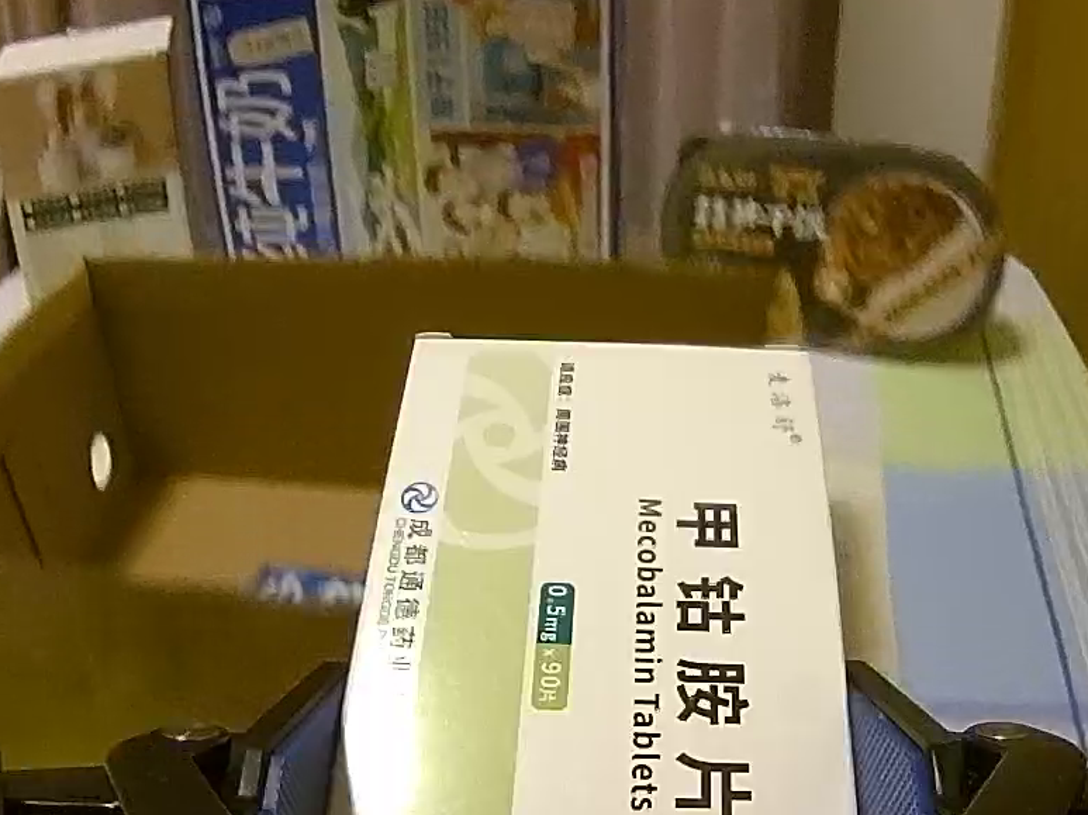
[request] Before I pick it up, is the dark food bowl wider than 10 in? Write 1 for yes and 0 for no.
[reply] 0
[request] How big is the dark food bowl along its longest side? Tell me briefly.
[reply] I'd say 8.1 in.
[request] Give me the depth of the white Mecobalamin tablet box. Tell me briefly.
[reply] Close to 4.9 in.
